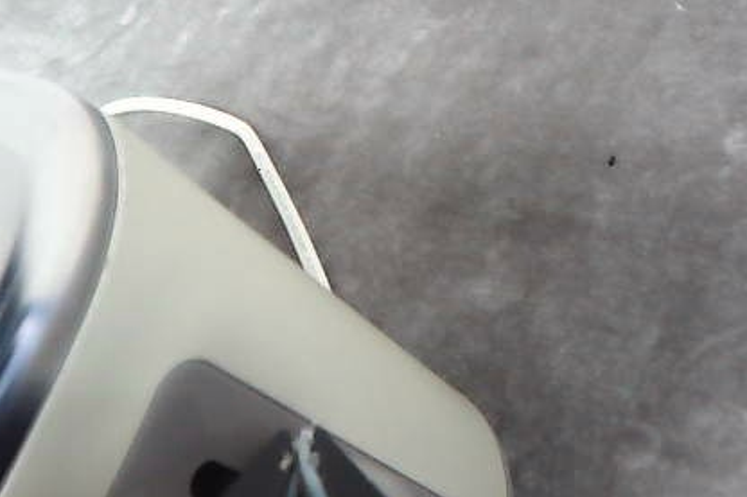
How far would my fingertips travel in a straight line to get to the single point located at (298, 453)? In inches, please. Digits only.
0.3
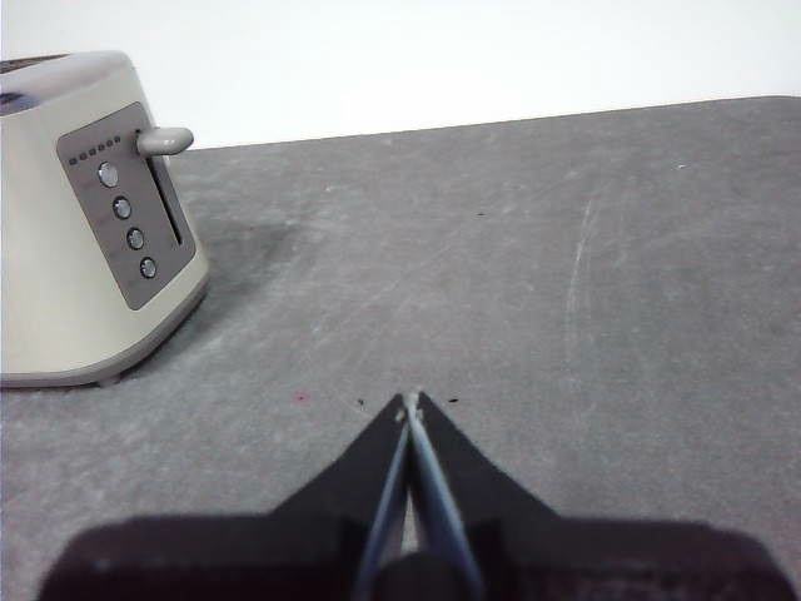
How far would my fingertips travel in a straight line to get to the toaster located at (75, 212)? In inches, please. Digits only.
10.8
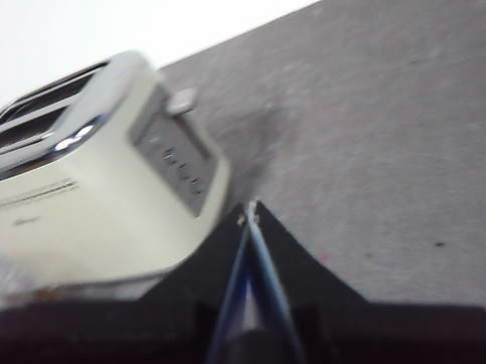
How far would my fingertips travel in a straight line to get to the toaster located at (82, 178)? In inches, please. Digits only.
10.6
